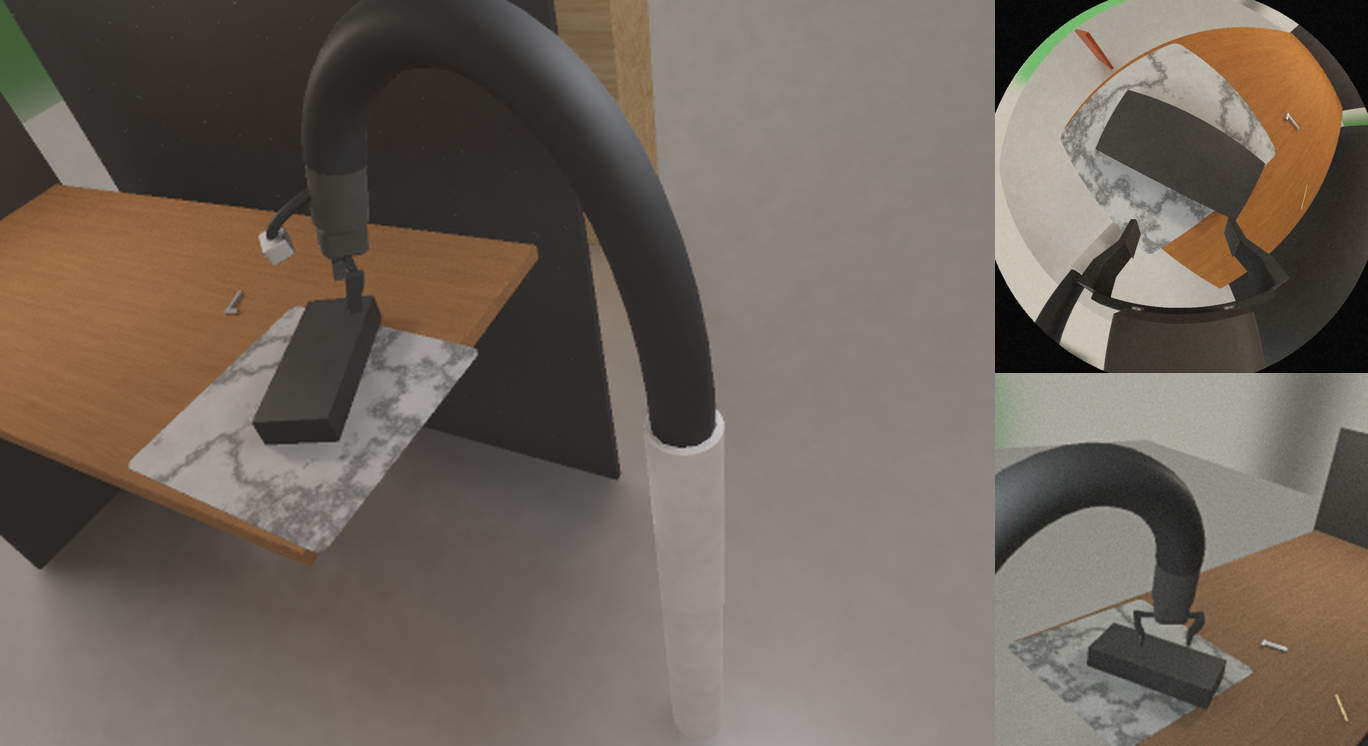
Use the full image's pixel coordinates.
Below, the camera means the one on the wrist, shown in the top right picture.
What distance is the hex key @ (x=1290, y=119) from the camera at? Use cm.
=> ~19.4 centimeters
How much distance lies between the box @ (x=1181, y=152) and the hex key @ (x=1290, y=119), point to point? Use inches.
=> ~11.8 inches
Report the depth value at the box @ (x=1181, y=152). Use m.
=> ~0.163 meters
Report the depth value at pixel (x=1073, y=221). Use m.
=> ~1.040 meters
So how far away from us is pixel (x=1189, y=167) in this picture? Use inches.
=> ~6.6 inches
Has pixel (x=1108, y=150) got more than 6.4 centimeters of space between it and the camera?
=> yes
